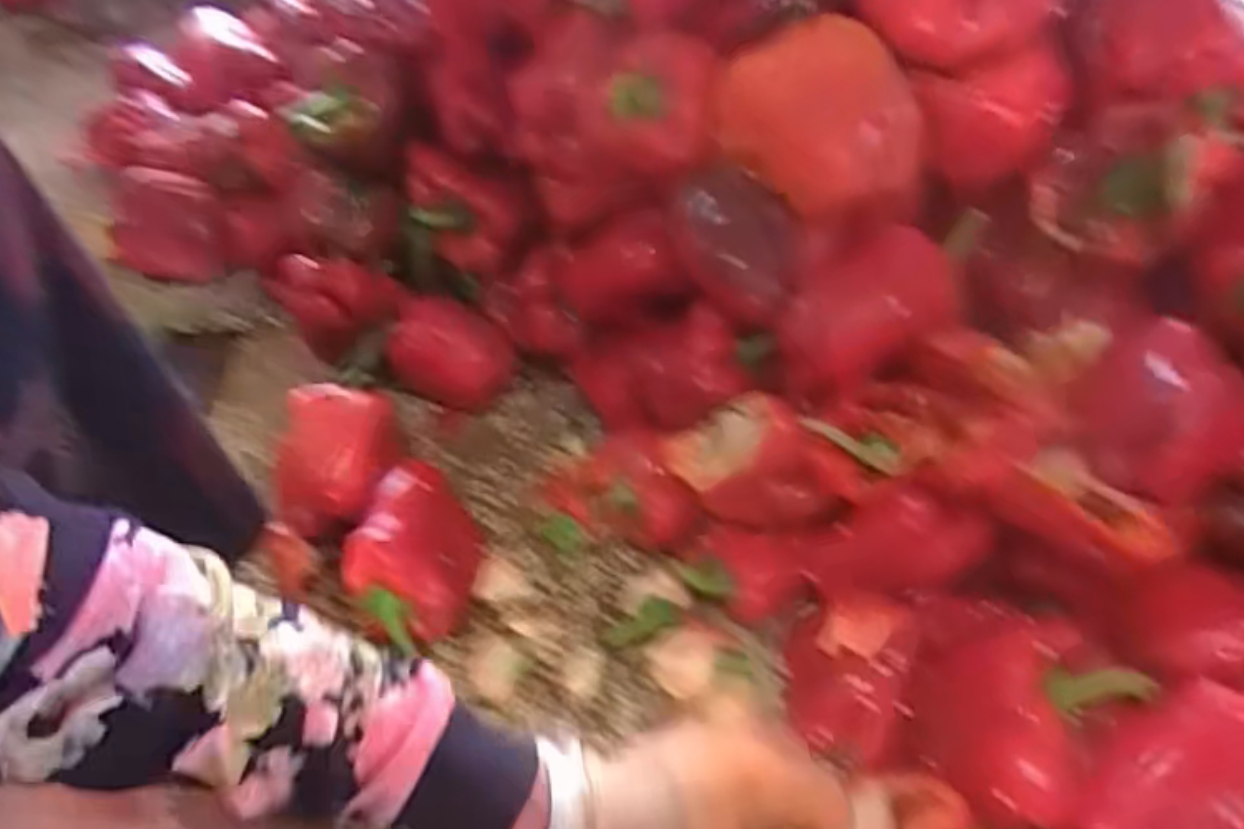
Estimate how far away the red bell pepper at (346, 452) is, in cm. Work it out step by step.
Endpoints: (319, 382), (319, 540)
Physical span ≈ 11.5 cm
Span in pixels = 540 - 382 = 158 px
Focal length ≈ 980 px
Distance from the camera = focal length * physical span / span in pixels = 980 * 11.5 / 158 = 71.3 cm
